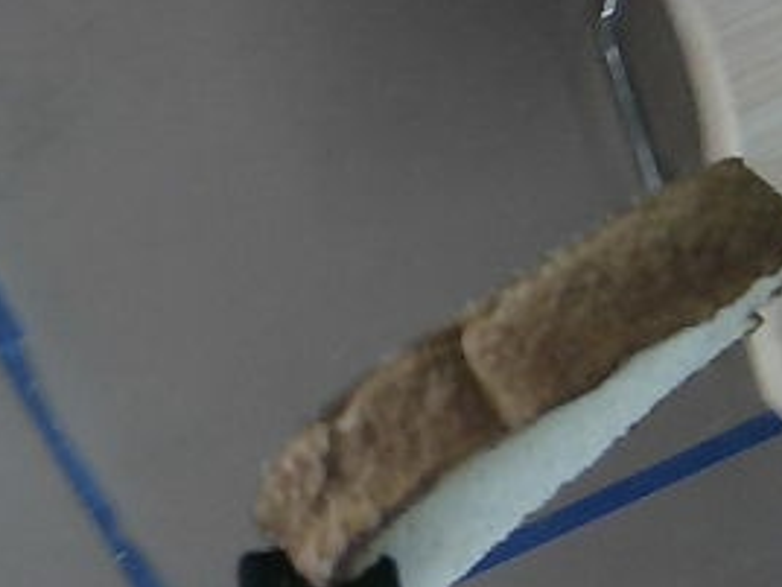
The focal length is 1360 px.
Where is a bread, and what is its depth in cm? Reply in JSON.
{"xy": [474, 424], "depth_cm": 15.4}
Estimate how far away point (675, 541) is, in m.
0.424
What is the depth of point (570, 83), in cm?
35.4
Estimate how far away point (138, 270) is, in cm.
35.2
